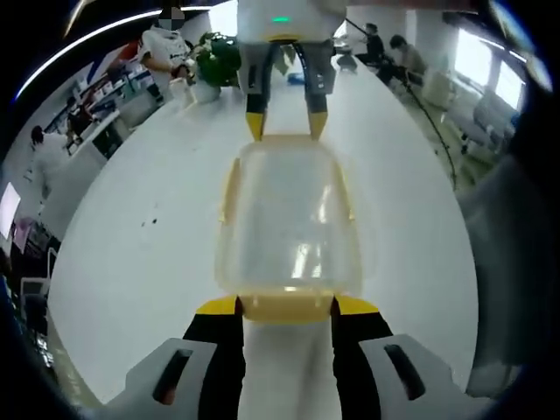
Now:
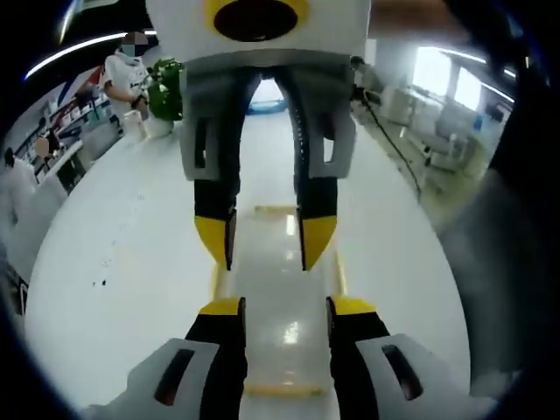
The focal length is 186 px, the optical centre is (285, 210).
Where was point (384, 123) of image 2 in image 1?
[426, 106]
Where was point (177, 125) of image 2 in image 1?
[224, 90]
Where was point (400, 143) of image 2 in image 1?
[441, 128]
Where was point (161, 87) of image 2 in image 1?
[211, 55]
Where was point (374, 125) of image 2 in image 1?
[415, 106]
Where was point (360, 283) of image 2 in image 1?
[390, 229]
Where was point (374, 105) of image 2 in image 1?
[414, 85]
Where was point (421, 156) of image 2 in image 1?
[458, 142]
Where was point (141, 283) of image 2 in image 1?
[195, 218]
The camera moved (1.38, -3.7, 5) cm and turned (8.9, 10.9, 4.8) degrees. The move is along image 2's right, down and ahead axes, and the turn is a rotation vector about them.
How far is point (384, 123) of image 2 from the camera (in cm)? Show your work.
Match in image 1: (426, 106)
Lens distortion: too large to triangulate
Estimated depth ≈ 270.0 cm
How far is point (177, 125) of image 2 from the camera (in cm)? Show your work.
Match in image 1: (224, 90)
Lens distortion: too large to triangulate
Estimated depth ≈ 63.3 cm
